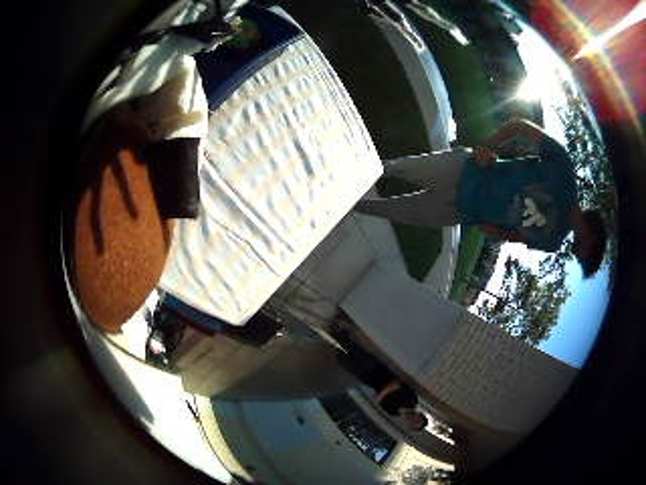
Let me know whether point <443, 156> is farther from the camera than 900 mm.
Answer:
No
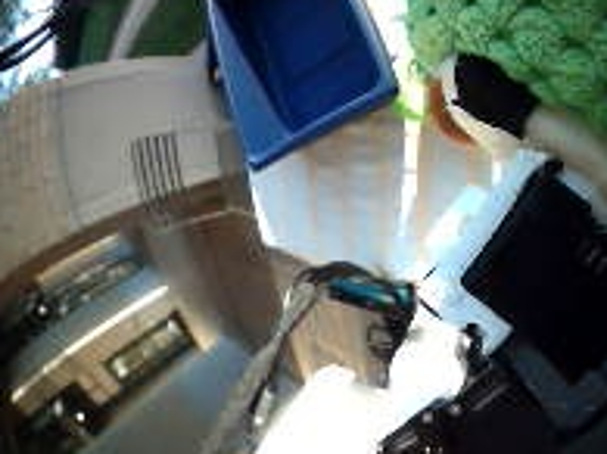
Let me know whether point <381, 293> is farther from the camera than 200 mm.
Answer:
Yes
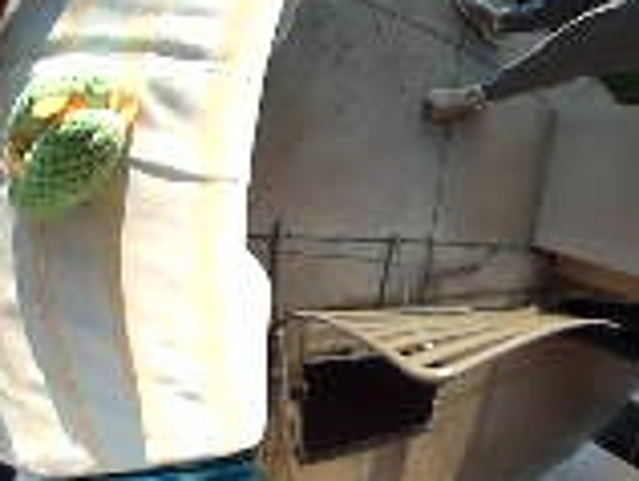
Let me know whether point <378, 272> is farther from the camera than 2000 mm.
Answer:
No
